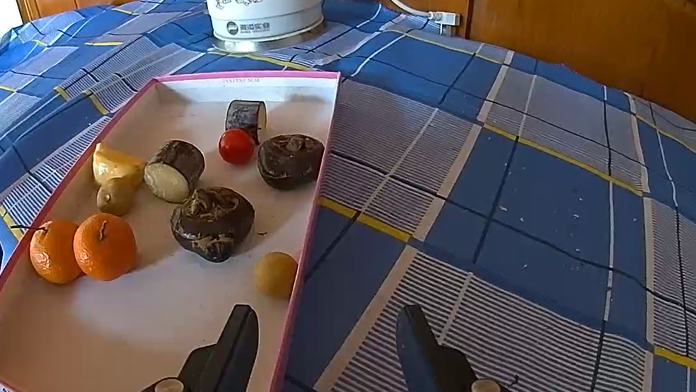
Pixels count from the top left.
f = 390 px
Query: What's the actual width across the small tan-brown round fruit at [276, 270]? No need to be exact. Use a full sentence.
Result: Side to side, the width of the small tan-brown round fruit at [276, 270] is about 2 cm.
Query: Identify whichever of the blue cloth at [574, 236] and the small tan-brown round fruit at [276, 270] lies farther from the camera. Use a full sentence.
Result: Comparing the small tan-brown round fruit at [276, 270] and the blue cloth at [574, 236], the more distant object is the blue cloth.
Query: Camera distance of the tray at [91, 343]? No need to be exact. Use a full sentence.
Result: Along the camera's viewing axis, the tray at [91, 343] is 18 cm out.
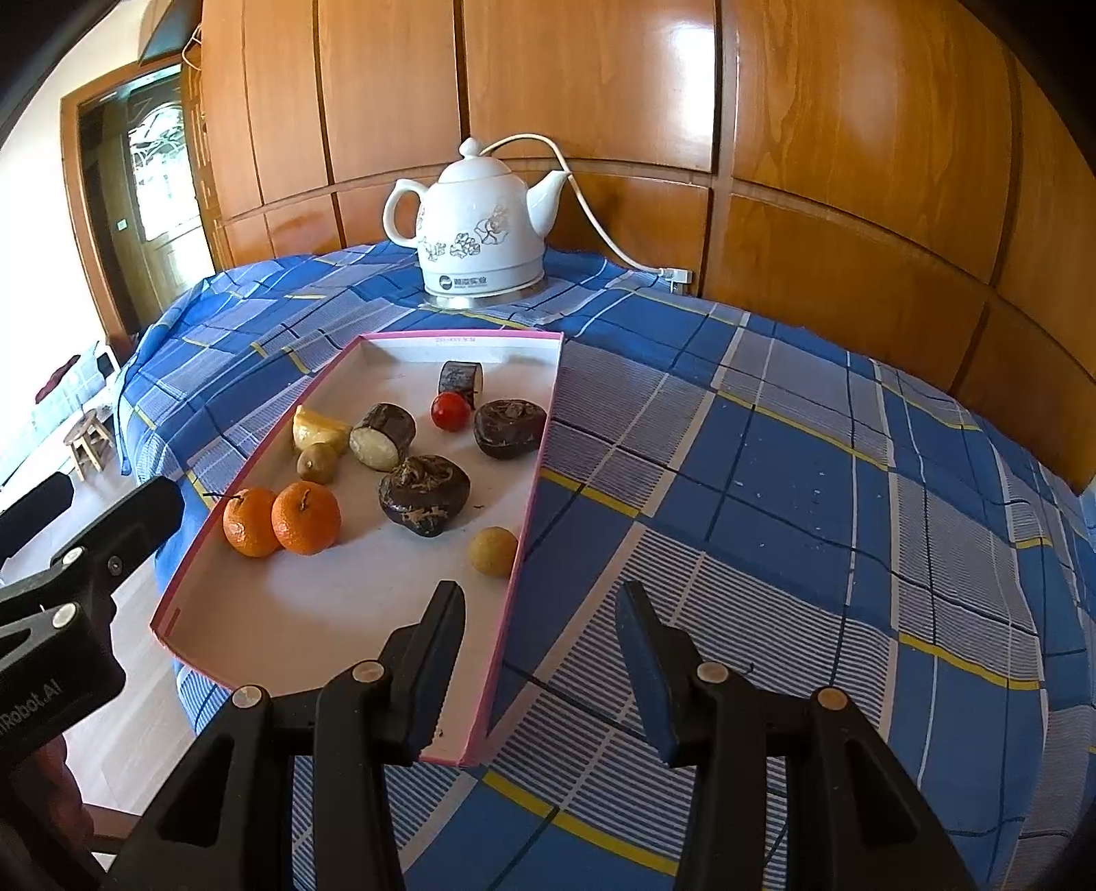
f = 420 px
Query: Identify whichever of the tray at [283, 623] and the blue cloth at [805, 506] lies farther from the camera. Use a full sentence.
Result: Comparing the blue cloth at [805, 506] and the tray at [283, 623], the more distant object is the blue cloth.
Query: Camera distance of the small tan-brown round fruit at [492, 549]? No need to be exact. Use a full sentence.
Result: Along the camera's viewing axis, the small tan-brown round fruit at [492, 549] is 19 cm out.
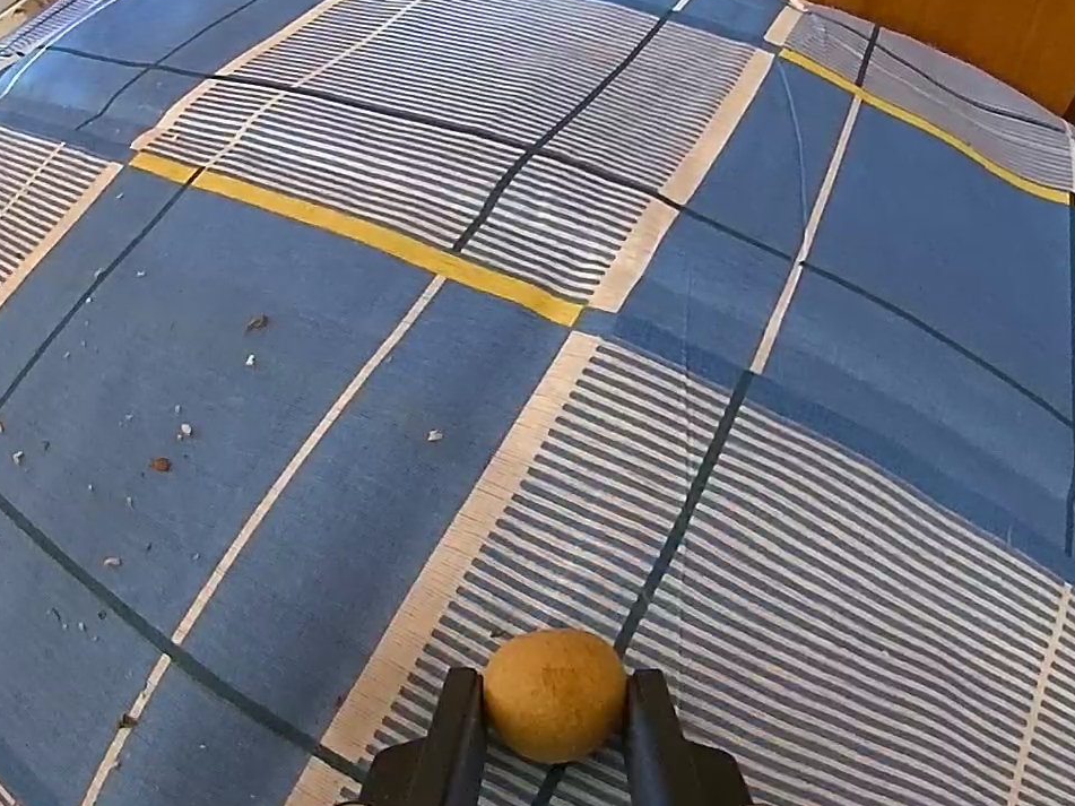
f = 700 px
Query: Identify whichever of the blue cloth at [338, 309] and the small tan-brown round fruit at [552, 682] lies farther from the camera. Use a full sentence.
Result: Comparing the small tan-brown round fruit at [552, 682] and the blue cloth at [338, 309], the more distant object is the blue cloth.
